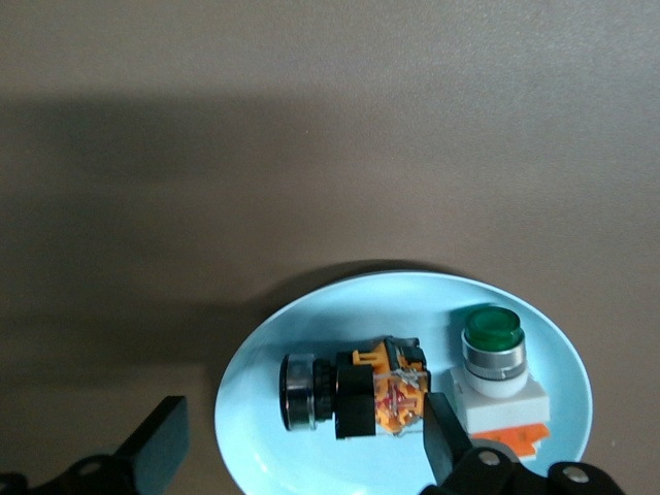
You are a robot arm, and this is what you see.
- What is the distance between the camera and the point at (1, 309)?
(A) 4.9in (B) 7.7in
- (B) 7.7in
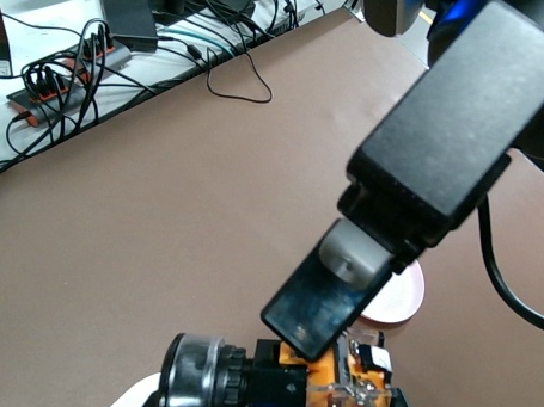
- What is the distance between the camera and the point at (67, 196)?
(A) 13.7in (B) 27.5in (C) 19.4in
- (B) 27.5in
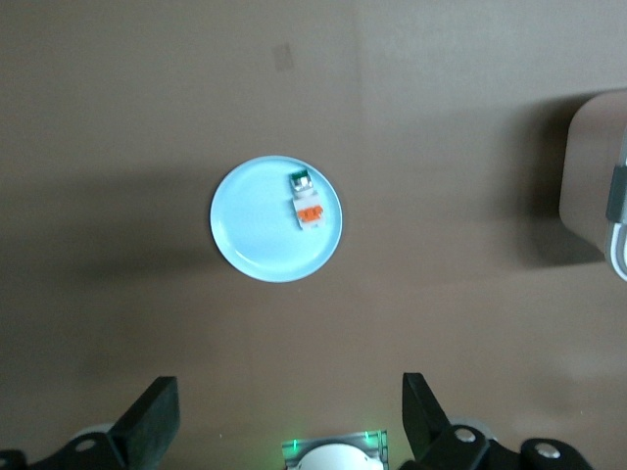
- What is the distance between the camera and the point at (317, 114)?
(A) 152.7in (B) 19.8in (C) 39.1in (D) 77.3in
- (B) 19.8in
